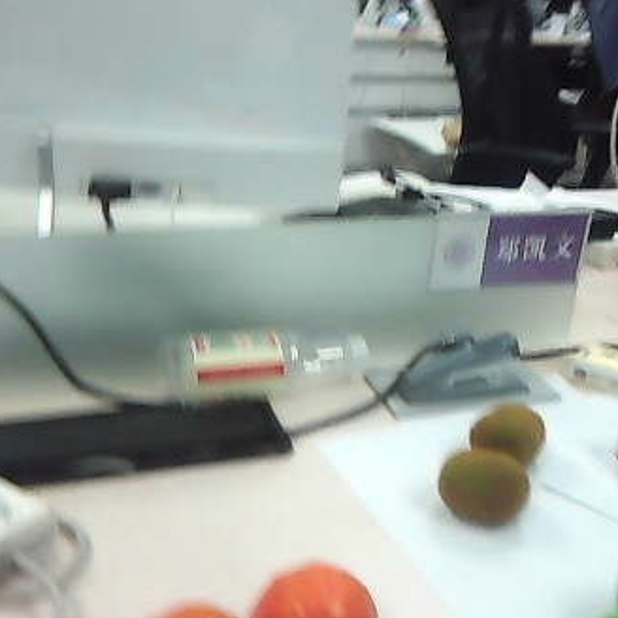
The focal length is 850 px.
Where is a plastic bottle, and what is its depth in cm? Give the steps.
Pixel: (221, 362)
Edges: (172, 365), (367, 354)
Size in pixels = √((367 - 172)² + (365 - 354)²) = 195 px
Real size ≈ 19.4 cm
Distance = focal length × real size / size in pixels = 850 × 19.4 / 195 = 84.6 cm
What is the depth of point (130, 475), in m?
0.695
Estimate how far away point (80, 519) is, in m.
0.641
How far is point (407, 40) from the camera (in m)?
4.336
